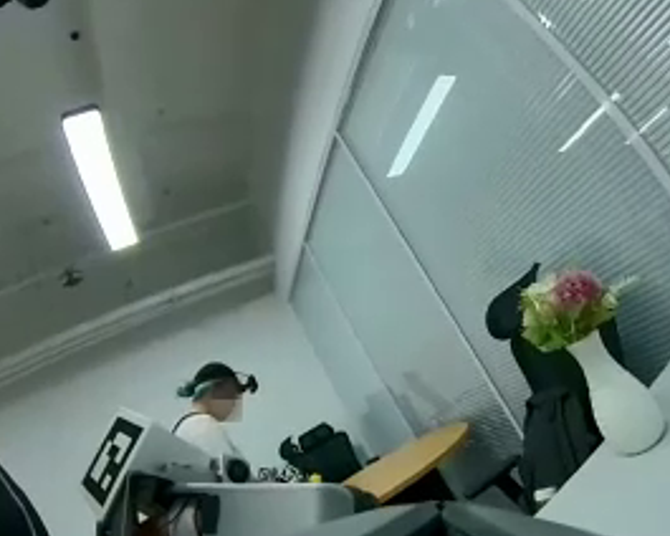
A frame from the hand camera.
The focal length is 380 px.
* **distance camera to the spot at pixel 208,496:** 206 mm
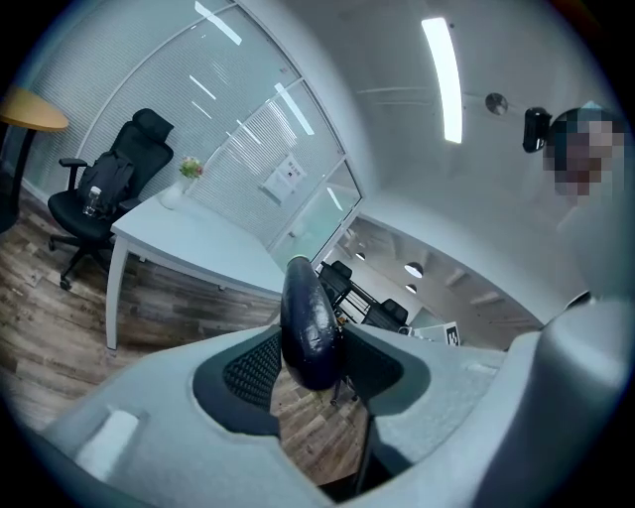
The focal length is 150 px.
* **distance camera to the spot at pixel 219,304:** 1381 mm
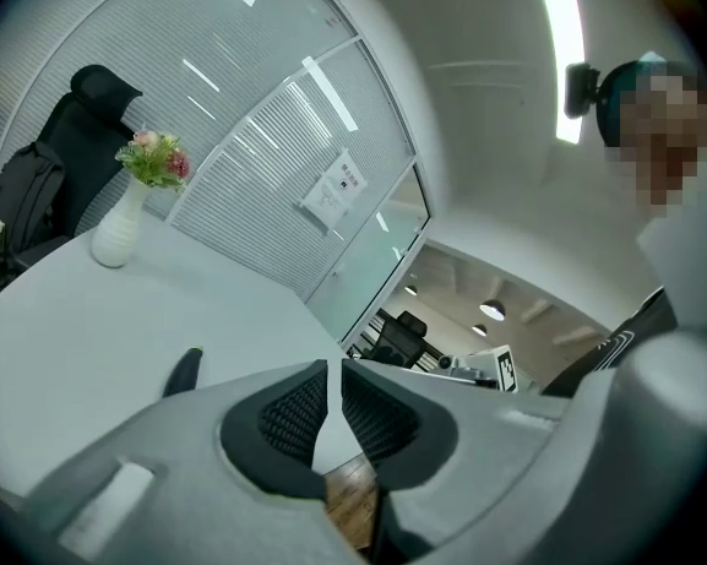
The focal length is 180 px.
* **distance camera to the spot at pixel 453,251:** 2129 mm
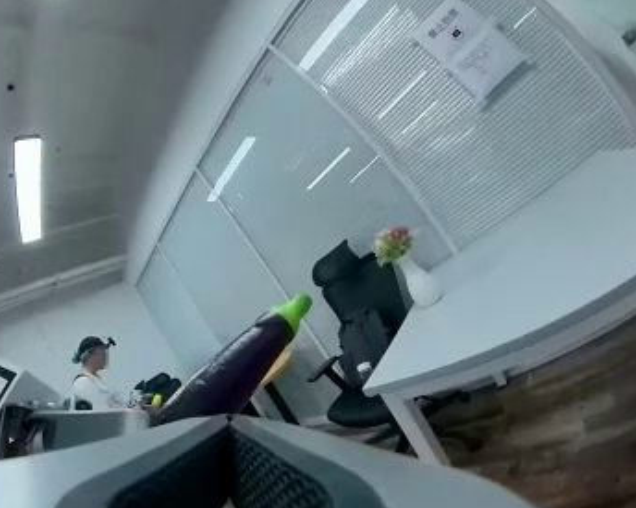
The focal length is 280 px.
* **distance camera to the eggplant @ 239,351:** 163 mm
